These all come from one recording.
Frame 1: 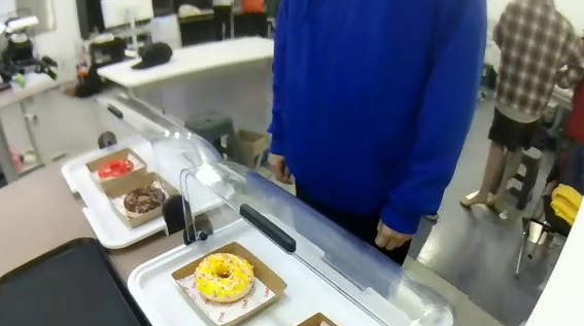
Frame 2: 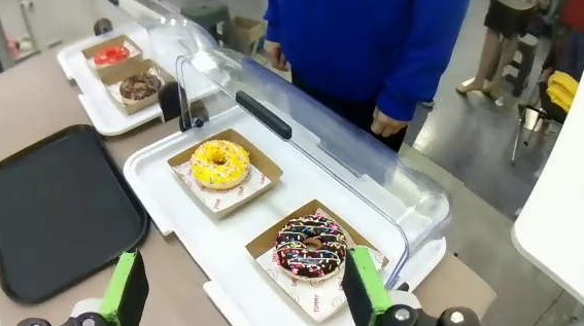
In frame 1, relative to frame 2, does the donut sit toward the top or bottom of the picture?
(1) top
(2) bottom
2
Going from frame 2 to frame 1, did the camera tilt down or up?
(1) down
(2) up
2
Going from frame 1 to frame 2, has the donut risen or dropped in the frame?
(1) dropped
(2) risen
2
